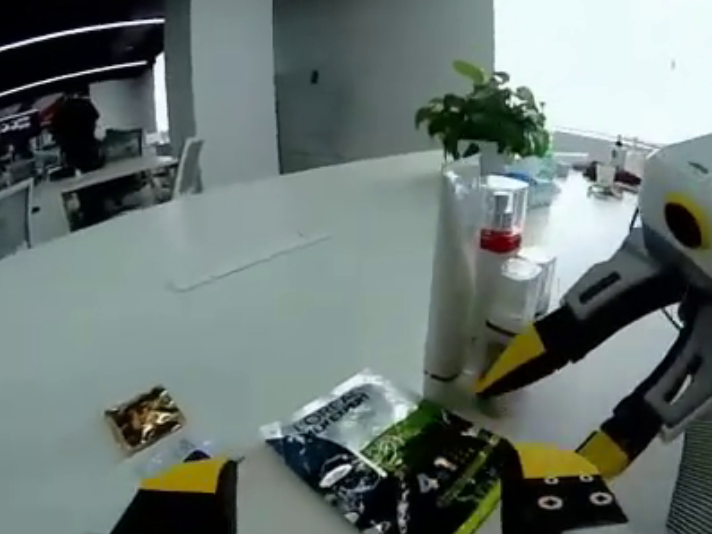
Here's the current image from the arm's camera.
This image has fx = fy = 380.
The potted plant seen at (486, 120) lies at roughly 0.92 metres from the camera.
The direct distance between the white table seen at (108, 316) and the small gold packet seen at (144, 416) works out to 0.22 metres.
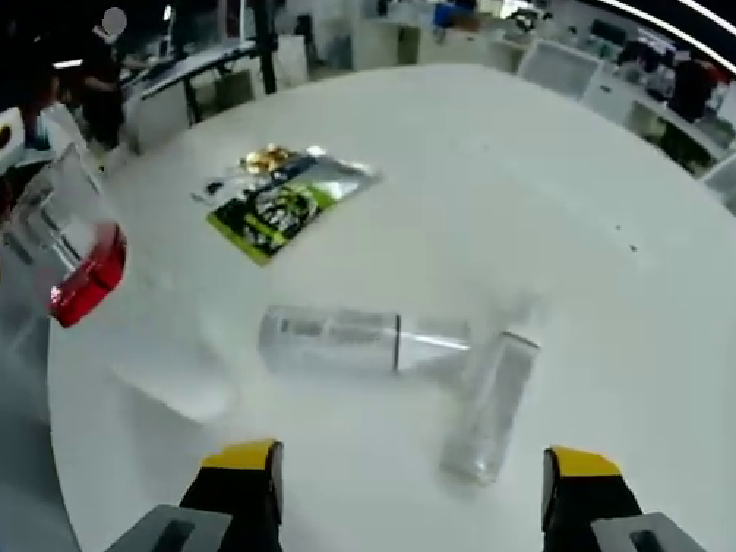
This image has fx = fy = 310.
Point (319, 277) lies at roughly 0.23 metres from the camera.
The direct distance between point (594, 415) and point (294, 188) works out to 0.33 metres.
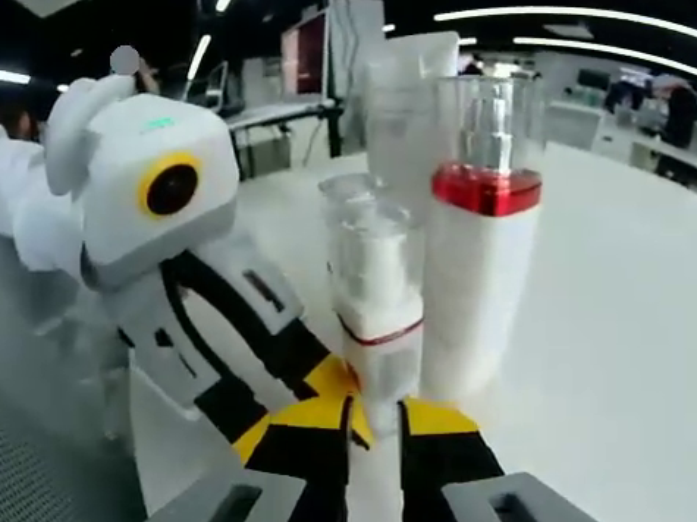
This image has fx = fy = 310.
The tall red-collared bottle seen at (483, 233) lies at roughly 0.10 metres from the camera.
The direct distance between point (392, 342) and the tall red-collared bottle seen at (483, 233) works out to 0.05 metres.
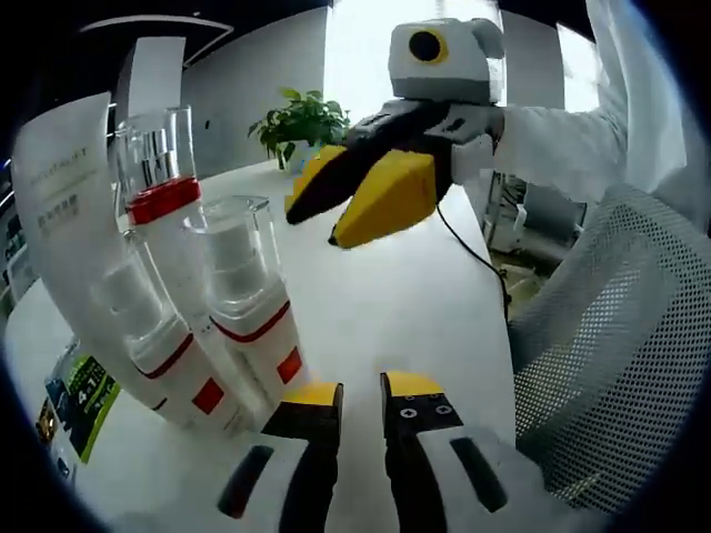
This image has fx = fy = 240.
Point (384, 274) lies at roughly 0.25 metres from the camera.
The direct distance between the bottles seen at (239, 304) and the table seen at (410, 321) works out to 0.15 metres.
